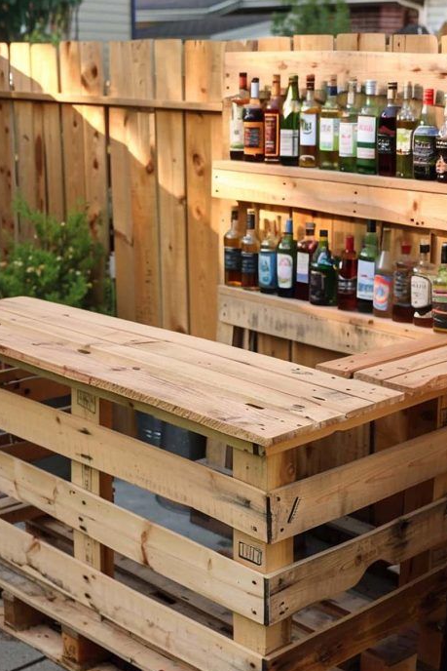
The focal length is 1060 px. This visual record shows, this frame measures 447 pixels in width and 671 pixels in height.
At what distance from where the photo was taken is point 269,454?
307 centimetres

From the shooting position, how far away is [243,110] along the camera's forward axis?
4.93m

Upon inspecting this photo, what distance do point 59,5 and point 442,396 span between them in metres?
11.2

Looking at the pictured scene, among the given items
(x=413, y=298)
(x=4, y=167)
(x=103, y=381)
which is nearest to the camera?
(x=103, y=381)

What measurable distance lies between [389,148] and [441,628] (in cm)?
189

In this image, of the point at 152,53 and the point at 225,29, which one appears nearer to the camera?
the point at 152,53

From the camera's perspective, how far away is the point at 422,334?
420 centimetres

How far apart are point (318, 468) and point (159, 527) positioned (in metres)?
1.37

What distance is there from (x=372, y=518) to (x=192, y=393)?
5.30 feet

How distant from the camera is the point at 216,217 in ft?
17.7

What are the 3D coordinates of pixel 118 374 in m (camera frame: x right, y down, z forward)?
(-0.35, 0.13, 3.54)

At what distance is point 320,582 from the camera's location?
3357mm

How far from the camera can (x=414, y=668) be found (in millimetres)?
3824

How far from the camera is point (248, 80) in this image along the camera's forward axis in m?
5.00

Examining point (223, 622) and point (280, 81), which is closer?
point (223, 622)

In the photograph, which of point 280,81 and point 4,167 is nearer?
point 280,81

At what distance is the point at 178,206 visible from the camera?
5611mm

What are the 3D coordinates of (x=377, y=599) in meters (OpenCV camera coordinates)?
(0.56, 0.95, 3.80)

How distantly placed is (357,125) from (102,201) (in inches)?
87.9

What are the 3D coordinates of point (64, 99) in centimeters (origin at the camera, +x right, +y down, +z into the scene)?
(-94, -139, 630)

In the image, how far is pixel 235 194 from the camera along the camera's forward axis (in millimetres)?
5030

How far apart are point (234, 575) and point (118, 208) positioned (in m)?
3.23

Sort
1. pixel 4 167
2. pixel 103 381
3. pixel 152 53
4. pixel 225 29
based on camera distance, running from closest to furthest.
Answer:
pixel 103 381 < pixel 152 53 < pixel 4 167 < pixel 225 29
